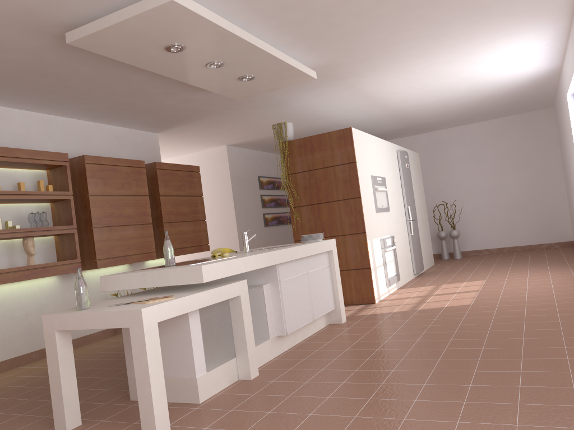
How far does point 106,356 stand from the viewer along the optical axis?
180 inches

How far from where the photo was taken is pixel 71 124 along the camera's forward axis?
18.2ft

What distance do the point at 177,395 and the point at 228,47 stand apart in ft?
8.12

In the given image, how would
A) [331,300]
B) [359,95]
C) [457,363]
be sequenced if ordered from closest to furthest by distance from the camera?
[457,363] < [331,300] < [359,95]

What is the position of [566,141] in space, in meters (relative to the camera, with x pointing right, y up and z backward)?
(4.01, 1.05, -7.12)

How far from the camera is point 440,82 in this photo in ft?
20.0

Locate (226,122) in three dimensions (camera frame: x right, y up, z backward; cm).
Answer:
(-81, 125, -672)

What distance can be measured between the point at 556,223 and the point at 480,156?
1.79 m

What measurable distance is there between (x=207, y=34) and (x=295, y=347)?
2448mm

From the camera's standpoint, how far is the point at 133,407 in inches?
117

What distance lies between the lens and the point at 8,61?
3808 mm

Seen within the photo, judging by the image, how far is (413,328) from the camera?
13.4ft

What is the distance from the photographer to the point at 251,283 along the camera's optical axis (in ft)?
12.7

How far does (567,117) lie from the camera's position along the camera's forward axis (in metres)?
6.48

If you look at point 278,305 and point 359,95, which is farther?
point 359,95

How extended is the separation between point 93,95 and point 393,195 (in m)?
4.01

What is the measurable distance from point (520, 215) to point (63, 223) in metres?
7.73

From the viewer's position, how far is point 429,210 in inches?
388

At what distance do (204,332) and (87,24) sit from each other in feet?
6.92

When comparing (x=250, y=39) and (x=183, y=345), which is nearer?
(x=183, y=345)

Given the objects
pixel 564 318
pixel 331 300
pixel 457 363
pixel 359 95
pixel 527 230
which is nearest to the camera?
pixel 457 363

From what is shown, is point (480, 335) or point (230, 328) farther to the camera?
point (480, 335)

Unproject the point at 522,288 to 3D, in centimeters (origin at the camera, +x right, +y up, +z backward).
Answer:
(251, -78, -530)
